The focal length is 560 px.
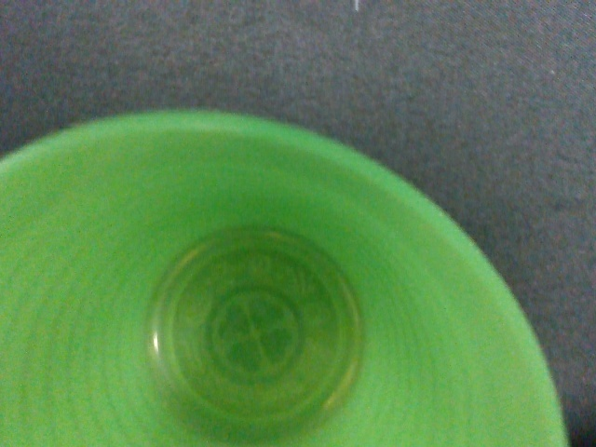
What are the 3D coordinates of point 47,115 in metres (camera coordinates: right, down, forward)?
(-0.063, -0.027, 0.143)

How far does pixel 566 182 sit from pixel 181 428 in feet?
0.363

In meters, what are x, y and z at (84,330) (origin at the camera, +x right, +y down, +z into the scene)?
(-0.040, 0.020, 0.106)

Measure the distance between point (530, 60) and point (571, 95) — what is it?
1.3 cm

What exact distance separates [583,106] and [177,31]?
0.335 feet

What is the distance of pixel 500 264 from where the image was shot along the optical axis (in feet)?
0.464

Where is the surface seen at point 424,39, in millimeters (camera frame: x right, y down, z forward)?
(31, -46, 141)

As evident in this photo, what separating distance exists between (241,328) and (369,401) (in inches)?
1.39

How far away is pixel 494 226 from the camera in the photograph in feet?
0.464

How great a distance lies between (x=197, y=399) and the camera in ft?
0.452

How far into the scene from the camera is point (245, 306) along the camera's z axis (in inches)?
5.49

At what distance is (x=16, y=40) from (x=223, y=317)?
0.087 meters

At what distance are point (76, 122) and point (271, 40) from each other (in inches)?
2.07

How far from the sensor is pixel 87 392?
0.353ft

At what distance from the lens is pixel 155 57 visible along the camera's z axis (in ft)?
0.467

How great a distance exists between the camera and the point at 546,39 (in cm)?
14.1

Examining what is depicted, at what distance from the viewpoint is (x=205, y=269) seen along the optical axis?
0.138 m

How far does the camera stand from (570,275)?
0.141 meters
